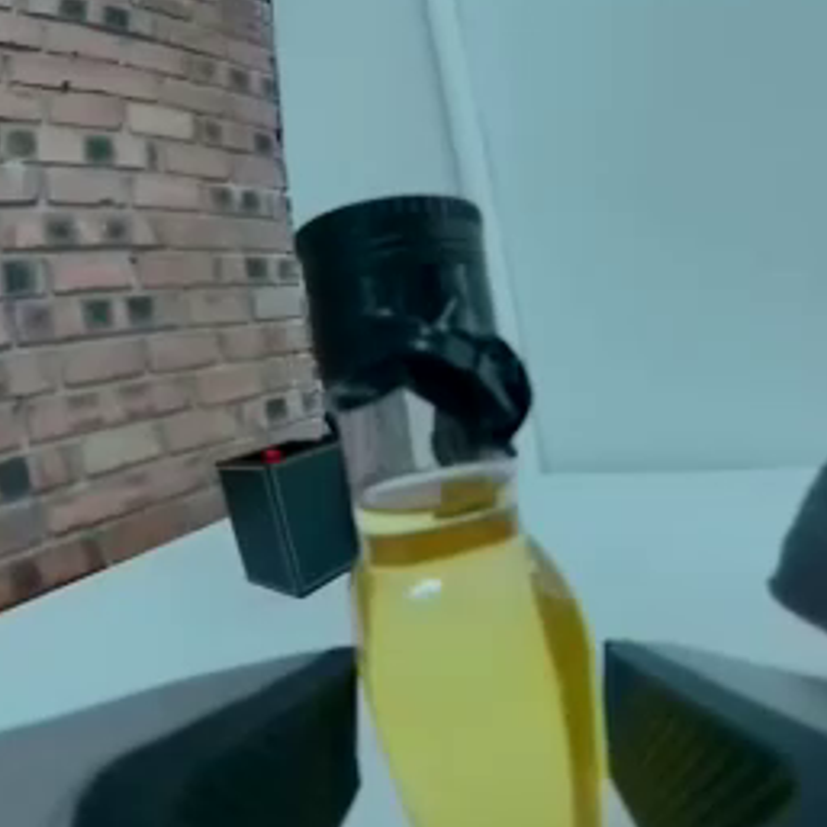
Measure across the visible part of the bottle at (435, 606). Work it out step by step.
Physical size ≈ 3.5 cm
Opposite edges: (357, 626), (557, 576)
Size in the image = √((557 − 357)² + (626 − 576)²) = 206 px
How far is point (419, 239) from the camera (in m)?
0.084
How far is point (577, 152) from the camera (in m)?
0.534
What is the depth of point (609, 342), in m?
0.563
